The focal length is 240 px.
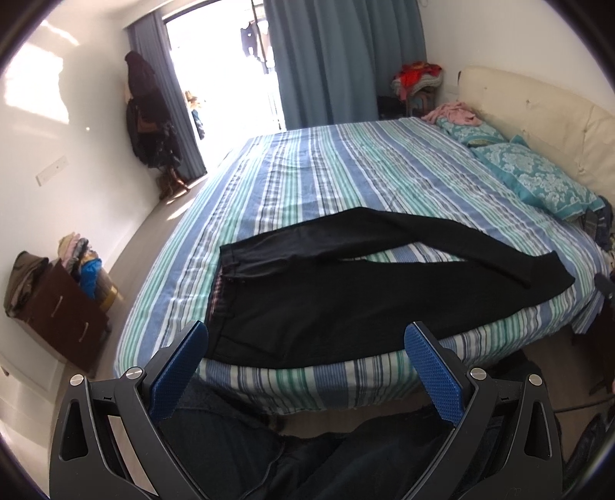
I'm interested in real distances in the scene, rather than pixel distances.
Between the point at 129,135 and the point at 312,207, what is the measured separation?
7.604 feet

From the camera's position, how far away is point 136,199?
195.7 cm

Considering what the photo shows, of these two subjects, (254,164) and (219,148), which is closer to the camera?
(254,164)

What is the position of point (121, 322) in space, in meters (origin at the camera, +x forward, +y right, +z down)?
(1.101, -1.128, 0.414)

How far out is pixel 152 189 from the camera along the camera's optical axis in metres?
2.21

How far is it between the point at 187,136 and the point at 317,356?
2.82m

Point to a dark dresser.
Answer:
(65,319)

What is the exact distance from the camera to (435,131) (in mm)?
1254

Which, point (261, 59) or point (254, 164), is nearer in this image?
point (254, 164)

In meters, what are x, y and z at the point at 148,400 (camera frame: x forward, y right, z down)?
(0.055, -0.052, 0.049)

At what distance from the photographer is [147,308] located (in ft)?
1.71

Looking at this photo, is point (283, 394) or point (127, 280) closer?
point (283, 394)

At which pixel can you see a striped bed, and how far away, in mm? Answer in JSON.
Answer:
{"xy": [346, 173], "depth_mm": 931}

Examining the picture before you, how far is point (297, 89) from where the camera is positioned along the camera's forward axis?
80.28 inches

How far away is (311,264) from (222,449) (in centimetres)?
39.7

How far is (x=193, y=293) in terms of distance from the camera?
1.773 feet

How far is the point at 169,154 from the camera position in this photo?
2.02 metres

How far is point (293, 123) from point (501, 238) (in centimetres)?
233.4

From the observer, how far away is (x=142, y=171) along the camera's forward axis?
6.667 ft
